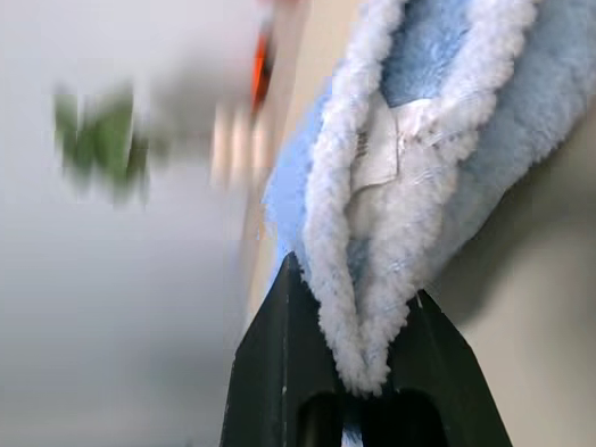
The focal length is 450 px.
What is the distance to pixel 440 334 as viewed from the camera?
2.46 inches

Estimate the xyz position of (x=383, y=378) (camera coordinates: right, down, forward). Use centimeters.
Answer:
(1.2, 2.1, 6.1)

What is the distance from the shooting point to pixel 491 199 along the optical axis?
8.2cm

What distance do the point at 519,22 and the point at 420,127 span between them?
2.0 cm

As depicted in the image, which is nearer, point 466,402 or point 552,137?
point 466,402

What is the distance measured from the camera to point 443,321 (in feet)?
0.211

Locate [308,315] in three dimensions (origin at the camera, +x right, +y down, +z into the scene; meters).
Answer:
(0.002, 0.013, 0.064)

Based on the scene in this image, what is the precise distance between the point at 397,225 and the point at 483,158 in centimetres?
2.5

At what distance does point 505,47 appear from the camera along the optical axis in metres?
0.064

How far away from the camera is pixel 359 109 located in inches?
2.71

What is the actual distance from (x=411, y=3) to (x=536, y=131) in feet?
0.102

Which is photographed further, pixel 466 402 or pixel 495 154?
pixel 495 154

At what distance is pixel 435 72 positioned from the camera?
0.233 ft

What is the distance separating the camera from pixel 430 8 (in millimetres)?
75

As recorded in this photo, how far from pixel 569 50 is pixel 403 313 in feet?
0.174

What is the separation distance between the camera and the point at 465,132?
6.5 cm

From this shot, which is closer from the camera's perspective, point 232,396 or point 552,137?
point 232,396

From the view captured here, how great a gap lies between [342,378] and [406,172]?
1.21 inches

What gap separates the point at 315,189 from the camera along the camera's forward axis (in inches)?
2.62

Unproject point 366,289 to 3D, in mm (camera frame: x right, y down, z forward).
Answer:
(10, 9, 65)
